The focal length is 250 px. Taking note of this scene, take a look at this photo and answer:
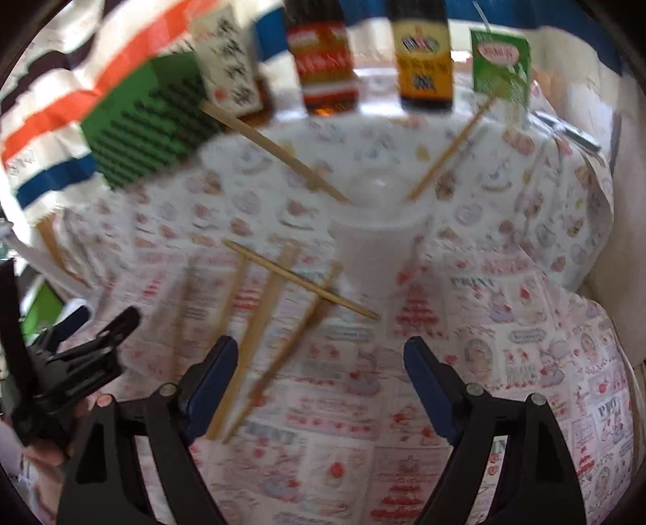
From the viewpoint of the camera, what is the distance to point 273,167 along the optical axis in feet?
0.794

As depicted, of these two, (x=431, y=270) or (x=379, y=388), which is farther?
(x=431, y=270)

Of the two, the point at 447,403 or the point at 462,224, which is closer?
the point at 447,403

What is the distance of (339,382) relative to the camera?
7.08 inches

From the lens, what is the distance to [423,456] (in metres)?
0.125

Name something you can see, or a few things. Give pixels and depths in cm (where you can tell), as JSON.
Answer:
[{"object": "desk", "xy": [505, 364], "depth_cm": 15.6}, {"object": "clear cup", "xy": [376, 242]}]

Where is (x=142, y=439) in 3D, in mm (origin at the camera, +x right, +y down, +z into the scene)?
(-173, 161, 149)

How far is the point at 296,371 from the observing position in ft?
0.632

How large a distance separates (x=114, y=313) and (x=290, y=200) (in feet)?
1.048

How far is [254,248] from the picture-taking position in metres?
0.320

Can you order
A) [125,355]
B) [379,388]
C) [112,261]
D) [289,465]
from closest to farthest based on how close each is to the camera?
[289,465]
[379,388]
[125,355]
[112,261]

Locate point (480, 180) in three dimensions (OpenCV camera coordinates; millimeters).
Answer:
(167, -97, 207)

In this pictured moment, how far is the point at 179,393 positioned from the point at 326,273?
21.0 centimetres

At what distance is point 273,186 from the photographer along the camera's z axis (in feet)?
0.852

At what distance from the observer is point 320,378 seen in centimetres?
18.5

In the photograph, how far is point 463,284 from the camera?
0.223 metres

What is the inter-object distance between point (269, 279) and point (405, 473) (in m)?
0.232

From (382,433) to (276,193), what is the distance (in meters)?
0.255
